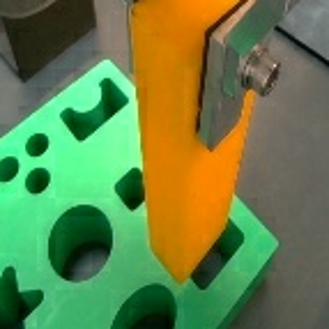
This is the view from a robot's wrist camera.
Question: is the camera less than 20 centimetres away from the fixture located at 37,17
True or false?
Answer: false

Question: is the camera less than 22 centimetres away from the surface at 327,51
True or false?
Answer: false

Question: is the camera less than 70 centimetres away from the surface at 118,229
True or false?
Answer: true

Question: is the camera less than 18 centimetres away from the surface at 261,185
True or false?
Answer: false

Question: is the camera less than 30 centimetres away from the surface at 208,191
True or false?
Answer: true

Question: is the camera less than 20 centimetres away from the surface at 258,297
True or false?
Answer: false

